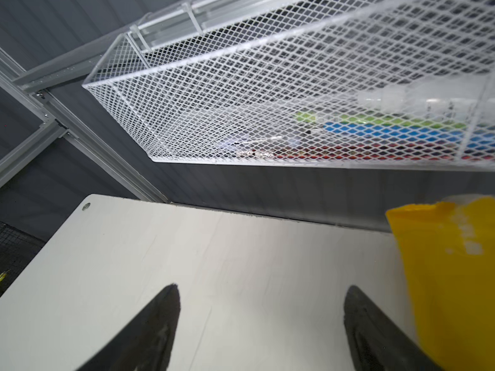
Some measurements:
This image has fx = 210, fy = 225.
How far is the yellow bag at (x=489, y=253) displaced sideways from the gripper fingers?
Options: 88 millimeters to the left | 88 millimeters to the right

88 millimeters to the right

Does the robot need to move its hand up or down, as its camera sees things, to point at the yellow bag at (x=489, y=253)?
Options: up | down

up

